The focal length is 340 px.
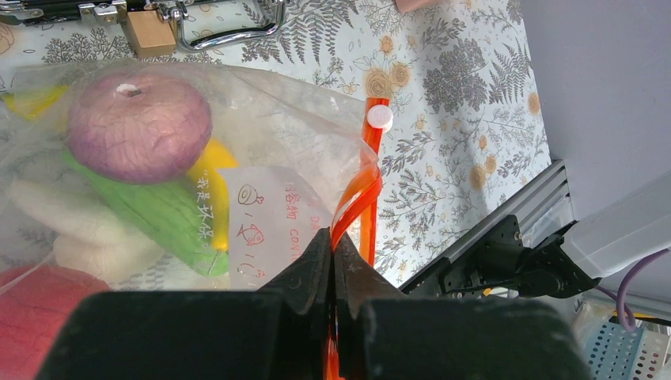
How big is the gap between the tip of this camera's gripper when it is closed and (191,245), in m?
0.126

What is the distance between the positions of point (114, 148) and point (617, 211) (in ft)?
1.425

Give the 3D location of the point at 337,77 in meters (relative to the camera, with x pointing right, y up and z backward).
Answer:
(0.000, 0.126, -0.369)

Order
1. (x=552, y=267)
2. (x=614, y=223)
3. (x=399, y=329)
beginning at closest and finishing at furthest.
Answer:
1. (x=399, y=329)
2. (x=614, y=223)
3. (x=552, y=267)

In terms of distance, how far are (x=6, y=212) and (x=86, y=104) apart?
0.345 feet

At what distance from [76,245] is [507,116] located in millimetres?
586

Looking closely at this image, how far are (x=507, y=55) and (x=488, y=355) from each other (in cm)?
63.7

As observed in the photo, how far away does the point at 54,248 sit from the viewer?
0.220m

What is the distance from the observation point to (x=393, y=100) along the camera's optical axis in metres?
0.415

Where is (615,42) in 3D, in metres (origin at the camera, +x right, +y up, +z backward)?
(0.438, 0.238, -0.530)

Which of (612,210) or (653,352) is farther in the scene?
(653,352)

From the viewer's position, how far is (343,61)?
373mm

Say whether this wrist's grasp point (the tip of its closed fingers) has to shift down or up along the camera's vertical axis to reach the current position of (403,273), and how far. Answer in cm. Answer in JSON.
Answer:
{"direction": "down", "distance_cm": 8.1}

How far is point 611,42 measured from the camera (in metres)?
0.533

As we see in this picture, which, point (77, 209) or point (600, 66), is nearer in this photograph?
point (77, 209)

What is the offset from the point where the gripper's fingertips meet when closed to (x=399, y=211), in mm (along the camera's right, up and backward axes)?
(80, -4, -273)

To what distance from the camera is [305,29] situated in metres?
0.347

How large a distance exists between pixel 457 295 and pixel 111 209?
0.426 meters

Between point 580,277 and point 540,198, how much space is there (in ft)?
0.909

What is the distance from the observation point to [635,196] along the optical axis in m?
0.324

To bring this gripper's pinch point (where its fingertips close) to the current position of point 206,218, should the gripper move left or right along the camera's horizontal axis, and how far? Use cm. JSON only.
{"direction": "left", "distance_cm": 8.5}

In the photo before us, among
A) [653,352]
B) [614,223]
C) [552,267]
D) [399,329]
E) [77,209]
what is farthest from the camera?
[653,352]

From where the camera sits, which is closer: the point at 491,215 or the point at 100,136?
the point at 100,136

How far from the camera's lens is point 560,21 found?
0.569 metres

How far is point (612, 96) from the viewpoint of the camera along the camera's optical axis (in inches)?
22.10

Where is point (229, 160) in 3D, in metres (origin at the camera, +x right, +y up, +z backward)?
(-0.076, 0.023, -0.239)

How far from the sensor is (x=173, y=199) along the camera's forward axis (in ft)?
0.732
